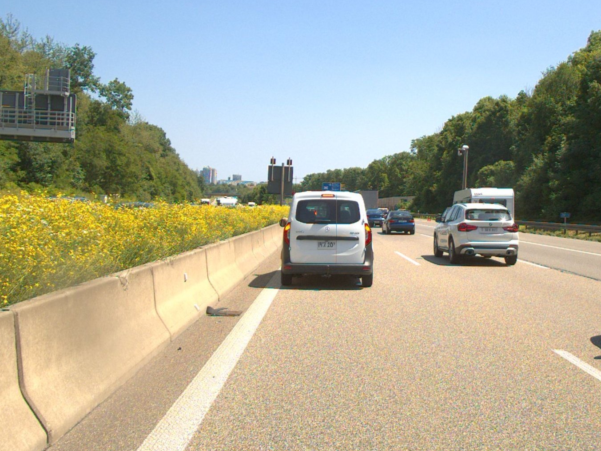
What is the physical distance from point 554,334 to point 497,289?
16.2 feet

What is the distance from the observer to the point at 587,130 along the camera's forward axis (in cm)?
5590

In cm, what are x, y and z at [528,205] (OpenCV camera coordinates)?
(2347, -196, 7242)

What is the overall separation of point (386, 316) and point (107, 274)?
4.55 meters

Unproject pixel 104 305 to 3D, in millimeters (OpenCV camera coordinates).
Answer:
(-1657, 646, 6236)

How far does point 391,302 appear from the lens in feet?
37.6

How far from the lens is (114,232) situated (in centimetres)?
768

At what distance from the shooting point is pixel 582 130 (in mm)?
55824

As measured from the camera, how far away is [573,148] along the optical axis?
58444 millimetres

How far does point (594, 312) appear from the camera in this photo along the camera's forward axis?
34.7 ft

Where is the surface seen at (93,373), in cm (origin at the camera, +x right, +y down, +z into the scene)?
(-159, 108, 565)

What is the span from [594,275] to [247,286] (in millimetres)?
8481

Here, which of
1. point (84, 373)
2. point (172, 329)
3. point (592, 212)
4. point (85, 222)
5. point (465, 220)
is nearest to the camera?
point (84, 373)

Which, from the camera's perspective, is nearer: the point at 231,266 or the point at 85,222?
the point at 85,222

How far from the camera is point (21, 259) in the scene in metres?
4.96

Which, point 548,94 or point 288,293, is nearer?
point 288,293

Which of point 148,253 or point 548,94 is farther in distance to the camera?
point 548,94

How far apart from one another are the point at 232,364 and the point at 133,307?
1.10 m

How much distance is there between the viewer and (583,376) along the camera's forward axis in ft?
21.1

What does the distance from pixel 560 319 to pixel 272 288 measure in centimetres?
547

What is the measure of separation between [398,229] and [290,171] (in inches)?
515

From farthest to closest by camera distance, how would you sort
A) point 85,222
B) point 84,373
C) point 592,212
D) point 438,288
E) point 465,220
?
point 592,212
point 465,220
point 438,288
point 85,222
point 84,373

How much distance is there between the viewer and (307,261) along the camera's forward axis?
1312cm
